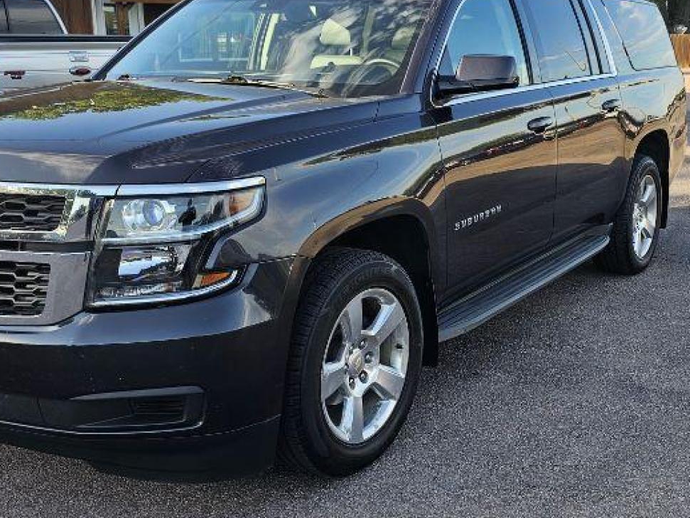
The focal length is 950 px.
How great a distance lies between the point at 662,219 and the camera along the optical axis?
6825 millimetres

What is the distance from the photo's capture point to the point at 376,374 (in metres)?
3.63

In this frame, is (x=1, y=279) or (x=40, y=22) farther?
(x=40, y=22)

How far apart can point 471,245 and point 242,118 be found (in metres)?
1.30

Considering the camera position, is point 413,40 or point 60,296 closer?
point 60,296

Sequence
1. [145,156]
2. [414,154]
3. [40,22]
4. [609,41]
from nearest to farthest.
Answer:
[145,156]
[414,154]
[609,41]
[40,22]

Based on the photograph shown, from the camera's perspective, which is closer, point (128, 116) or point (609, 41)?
point (128, 116)

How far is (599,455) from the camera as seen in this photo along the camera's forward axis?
3.61 metres

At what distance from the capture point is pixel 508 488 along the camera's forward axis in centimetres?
339

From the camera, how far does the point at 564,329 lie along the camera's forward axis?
5180 mm

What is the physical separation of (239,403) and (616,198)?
3.59 m

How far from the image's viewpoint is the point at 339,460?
340 cm

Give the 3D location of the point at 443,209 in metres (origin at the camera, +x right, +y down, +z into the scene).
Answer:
(0.41, -0.20, 3.88)

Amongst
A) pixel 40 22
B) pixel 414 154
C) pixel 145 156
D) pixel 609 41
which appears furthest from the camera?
pixel 40 22

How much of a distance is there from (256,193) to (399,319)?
0.93 m

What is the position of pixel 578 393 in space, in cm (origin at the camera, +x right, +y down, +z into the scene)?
(107, 62, 425)

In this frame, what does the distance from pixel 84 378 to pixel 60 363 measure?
82mm

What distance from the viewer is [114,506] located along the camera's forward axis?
11.1ft

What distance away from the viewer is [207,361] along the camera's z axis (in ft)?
9.49

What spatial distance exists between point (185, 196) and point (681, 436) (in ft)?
7.29

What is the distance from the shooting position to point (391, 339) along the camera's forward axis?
3.71 metres

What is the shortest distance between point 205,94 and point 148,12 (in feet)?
76.5

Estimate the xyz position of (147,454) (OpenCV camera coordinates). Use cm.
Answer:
(-59, 59, 301)
